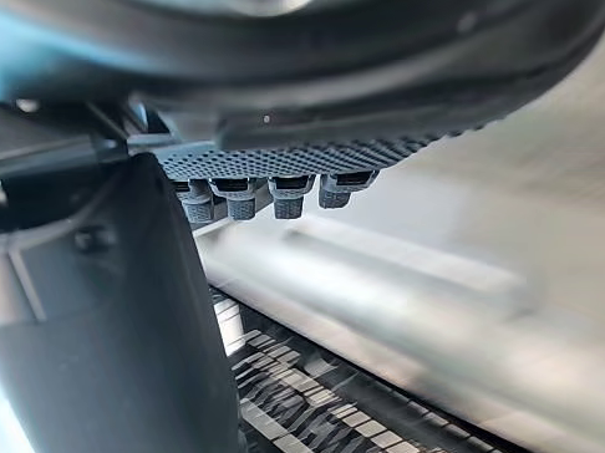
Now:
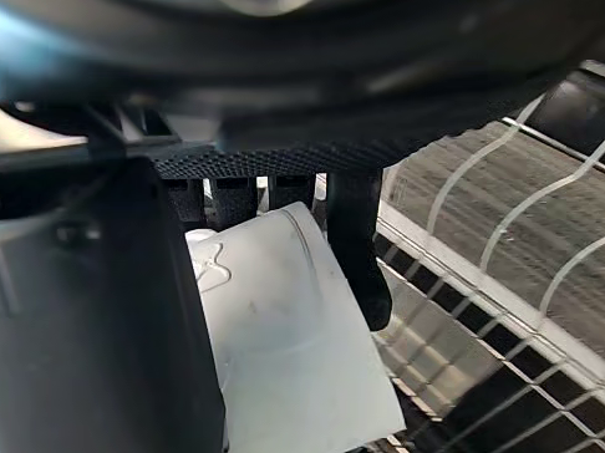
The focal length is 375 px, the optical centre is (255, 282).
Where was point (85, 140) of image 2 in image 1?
moved
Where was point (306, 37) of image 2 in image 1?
on the gripper
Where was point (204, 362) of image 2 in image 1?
on the gripper
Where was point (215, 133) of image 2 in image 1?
on the gripper
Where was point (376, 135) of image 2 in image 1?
on the gripper
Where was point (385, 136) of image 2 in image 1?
on the gripper
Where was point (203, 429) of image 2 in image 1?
on the gripper
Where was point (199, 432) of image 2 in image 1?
on the gripper
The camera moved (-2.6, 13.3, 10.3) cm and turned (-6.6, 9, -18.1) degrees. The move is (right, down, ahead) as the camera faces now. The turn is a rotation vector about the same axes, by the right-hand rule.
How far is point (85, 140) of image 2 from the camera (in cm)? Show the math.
Same point in image 1: it moved, so can't triangulate
Depth by eye ~ 5.3 cm
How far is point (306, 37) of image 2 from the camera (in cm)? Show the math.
Same point in image 1: it moves with the camera, so can't triangulate
Depth by eye ~ 4.4 cm
